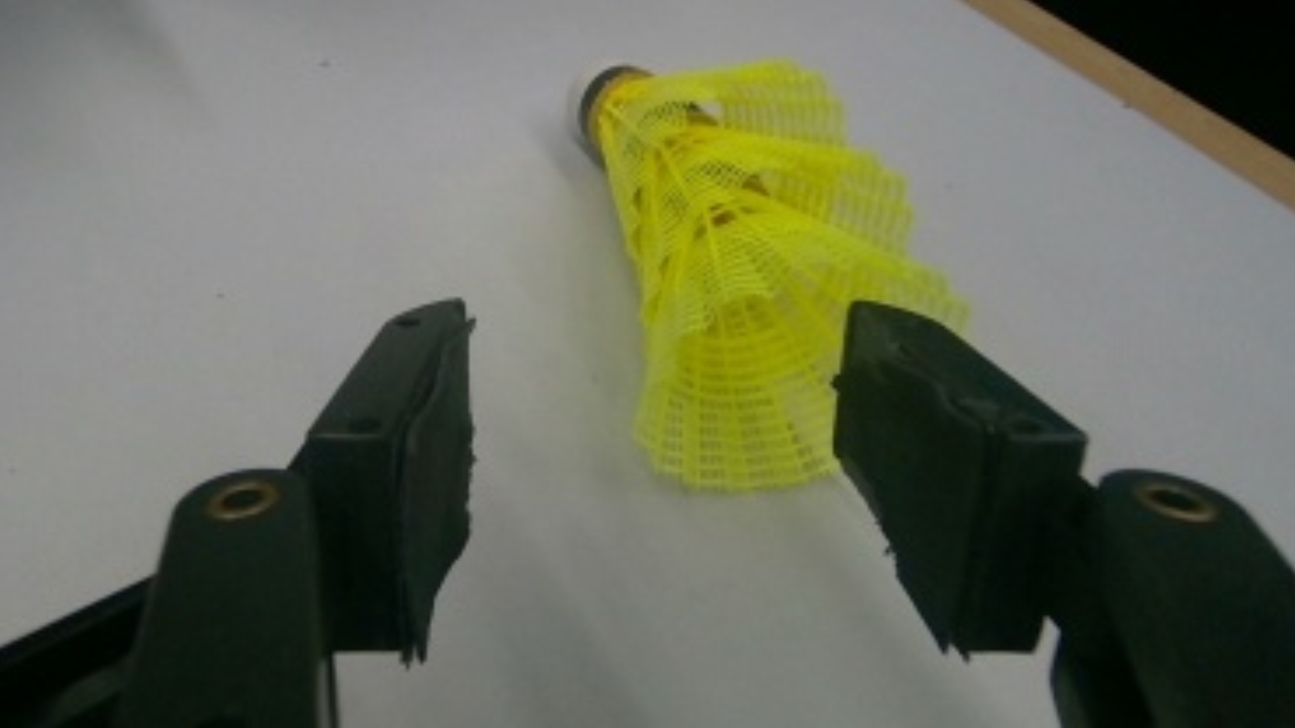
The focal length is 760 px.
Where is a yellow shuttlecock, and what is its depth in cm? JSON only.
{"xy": [764, 211], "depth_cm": 15.0}
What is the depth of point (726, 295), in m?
0.143
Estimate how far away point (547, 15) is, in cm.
28.3
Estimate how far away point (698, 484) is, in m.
0.163
